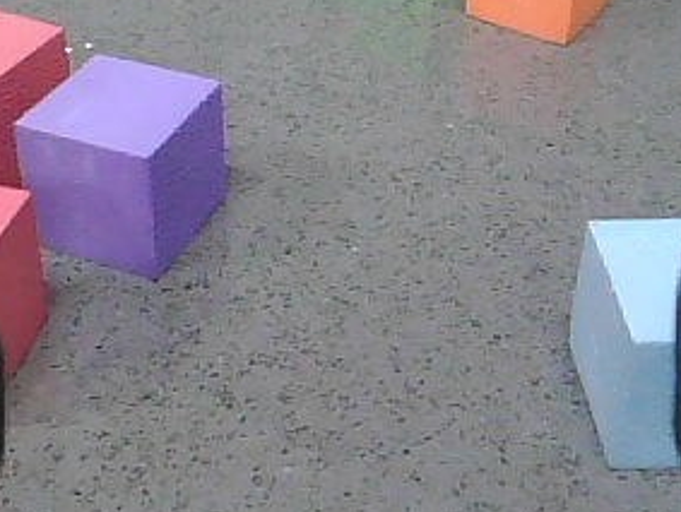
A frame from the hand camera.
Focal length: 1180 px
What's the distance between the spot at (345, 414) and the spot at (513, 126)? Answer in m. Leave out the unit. 0.201
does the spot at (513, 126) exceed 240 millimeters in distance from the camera yes
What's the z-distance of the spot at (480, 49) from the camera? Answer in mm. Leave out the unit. 623
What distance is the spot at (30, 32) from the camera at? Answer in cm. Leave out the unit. 50.9
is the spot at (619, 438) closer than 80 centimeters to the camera yes
